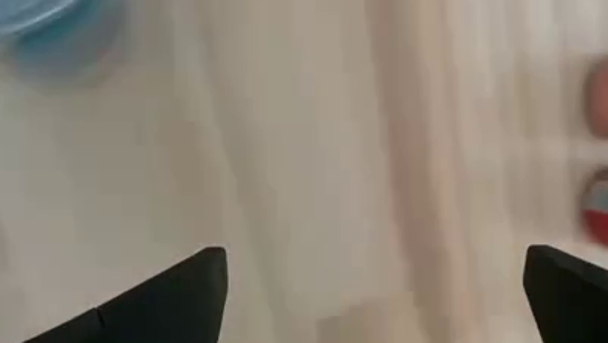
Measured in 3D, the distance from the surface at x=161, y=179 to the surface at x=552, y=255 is 17.0 cm.
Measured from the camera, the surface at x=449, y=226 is 31.6 cm away.
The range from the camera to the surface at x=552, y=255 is 9.4 cm.
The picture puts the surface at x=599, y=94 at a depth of 33.0 cm.
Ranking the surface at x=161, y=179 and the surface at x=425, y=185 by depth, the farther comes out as the surface at x=425, y=185.
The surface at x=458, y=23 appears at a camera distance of 30.3 cm.
